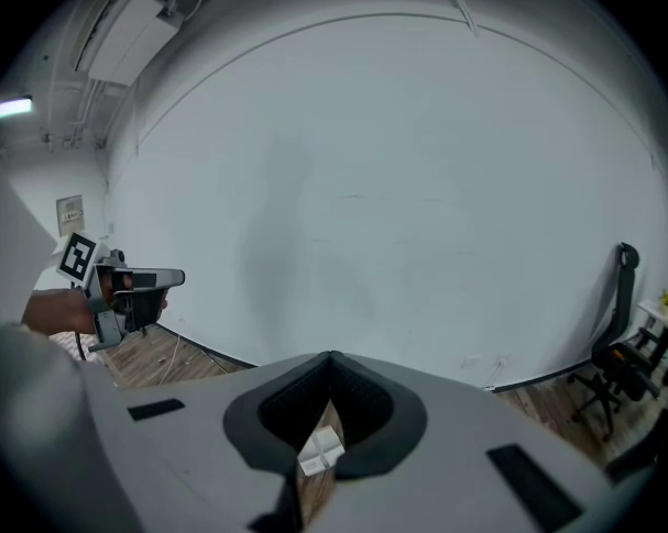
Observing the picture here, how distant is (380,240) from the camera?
24.11 inches

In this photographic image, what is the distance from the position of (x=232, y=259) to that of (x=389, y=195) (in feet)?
2.681

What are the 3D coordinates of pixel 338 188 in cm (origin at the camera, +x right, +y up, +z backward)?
(1.6, 29.3, -59.1)

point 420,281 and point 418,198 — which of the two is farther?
point 420,281

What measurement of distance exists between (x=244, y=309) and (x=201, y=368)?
0.890 metres

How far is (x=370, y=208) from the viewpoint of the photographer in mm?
586

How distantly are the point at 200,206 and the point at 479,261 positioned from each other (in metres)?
1.370

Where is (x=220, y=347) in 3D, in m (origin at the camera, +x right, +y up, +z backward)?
(-0.954, -0.680, -1.156)

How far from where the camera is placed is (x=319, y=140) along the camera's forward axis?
1.788 feet

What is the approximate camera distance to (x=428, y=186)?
0.509m

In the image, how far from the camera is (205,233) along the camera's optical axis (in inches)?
31.96

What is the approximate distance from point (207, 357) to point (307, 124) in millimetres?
1874

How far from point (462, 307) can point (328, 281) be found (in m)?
0.599

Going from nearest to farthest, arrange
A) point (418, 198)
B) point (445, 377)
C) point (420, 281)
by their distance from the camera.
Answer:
point (418, 198) → point (420, 281) → point (445, 377)

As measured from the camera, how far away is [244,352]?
3.500 feet

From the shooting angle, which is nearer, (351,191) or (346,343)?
(351,191)

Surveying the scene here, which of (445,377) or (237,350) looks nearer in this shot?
(445,377)

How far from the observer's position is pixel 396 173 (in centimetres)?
52.4

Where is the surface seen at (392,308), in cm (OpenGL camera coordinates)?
(25.2, -18.0, -68.3)

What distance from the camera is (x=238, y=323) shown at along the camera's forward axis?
0.974 metres

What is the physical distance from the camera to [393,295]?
2.180 ft

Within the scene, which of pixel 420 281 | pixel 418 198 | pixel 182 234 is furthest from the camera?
pixel 182 234

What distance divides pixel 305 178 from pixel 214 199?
526mm
